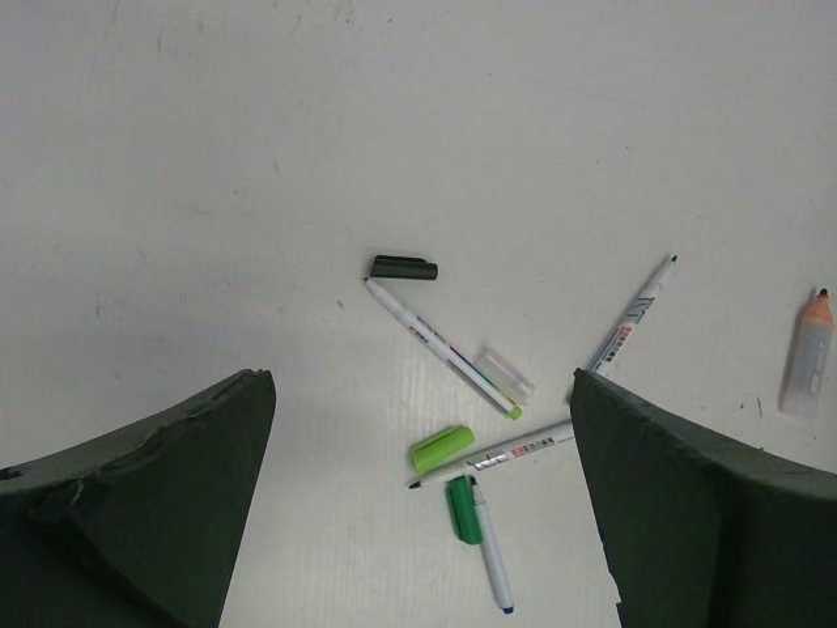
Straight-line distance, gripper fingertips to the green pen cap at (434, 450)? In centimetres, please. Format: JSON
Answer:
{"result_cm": 17.4}
